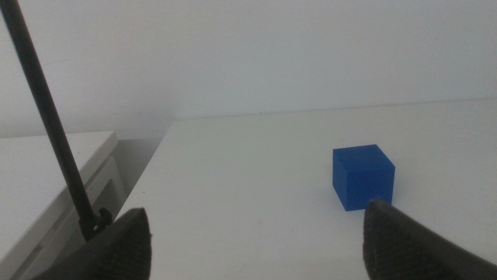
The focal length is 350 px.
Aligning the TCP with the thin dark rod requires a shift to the left.
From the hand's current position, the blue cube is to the right.
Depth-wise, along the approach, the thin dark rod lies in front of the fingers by 30.8 centimeters.
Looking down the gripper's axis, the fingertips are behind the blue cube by 22.5 centimeters.
